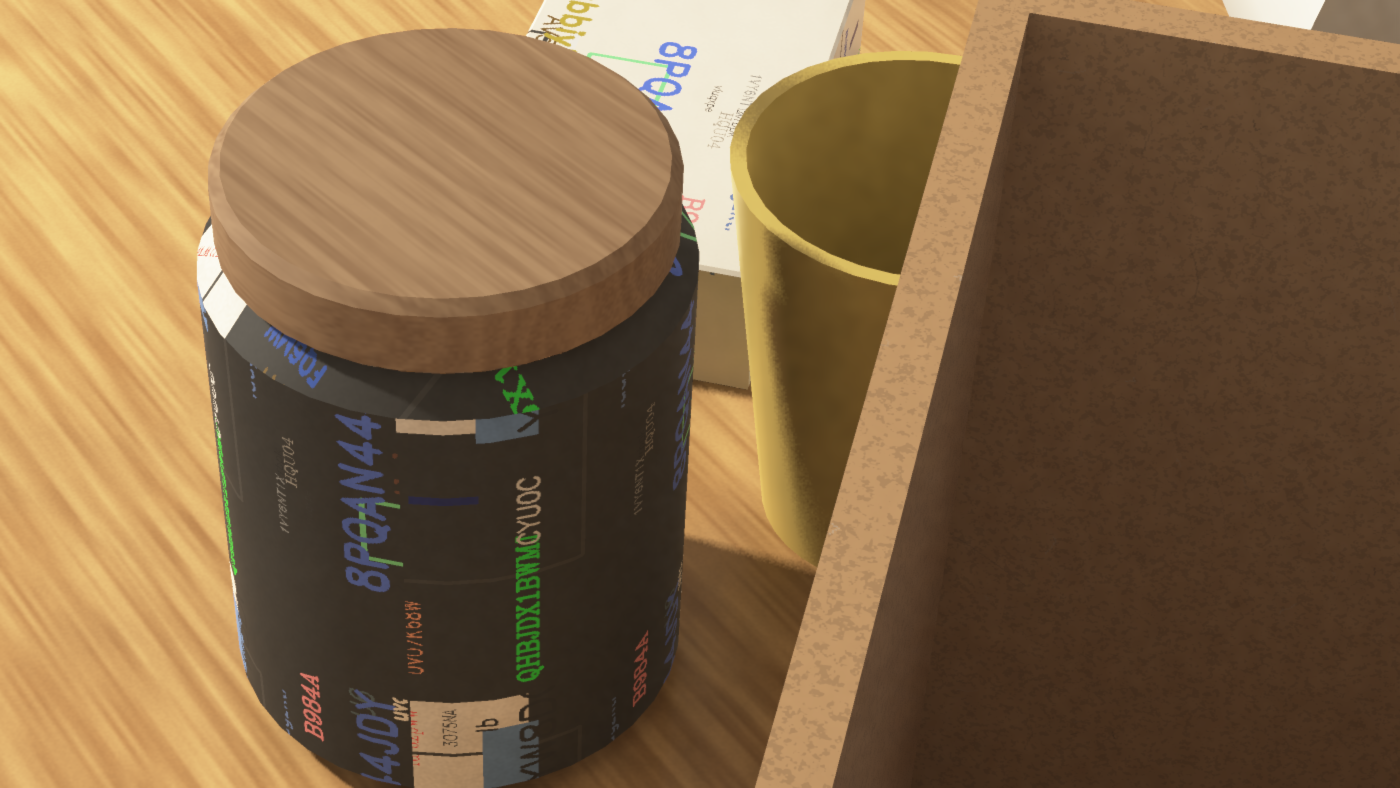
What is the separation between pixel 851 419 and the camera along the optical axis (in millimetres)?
462

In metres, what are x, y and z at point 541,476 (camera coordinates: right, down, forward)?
(-0.025, 0.013, 0.401)

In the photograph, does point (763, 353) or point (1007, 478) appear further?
point (763, 353)

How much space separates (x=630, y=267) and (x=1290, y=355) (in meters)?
0.10

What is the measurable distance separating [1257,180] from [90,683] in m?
0.24

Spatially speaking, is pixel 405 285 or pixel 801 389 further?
pixel 801 389

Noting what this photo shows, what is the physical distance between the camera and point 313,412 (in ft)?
1.29

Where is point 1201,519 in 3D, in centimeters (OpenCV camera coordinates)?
(7.8, 1.9, 39.4)

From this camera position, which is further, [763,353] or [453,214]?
[763,353]

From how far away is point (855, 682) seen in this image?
251mm

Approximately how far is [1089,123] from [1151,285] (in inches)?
1.14

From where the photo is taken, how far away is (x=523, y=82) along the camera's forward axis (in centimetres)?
42.1

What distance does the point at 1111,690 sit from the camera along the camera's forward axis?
1.388ft

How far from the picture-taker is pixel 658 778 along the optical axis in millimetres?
459

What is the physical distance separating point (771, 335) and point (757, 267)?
1.5 cm

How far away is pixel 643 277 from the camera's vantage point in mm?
396

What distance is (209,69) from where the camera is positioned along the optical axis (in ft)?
2.02
